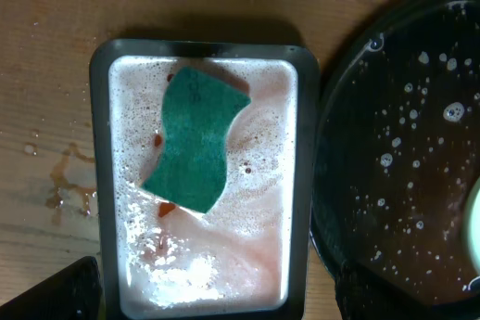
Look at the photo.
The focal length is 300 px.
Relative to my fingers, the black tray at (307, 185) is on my right.
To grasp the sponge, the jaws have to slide left.
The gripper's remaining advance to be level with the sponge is 18 cm.
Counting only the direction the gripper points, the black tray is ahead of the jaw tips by 19 cm.
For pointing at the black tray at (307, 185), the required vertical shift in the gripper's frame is down.
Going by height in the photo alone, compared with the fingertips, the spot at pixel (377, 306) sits lower.
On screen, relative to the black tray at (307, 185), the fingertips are lower.
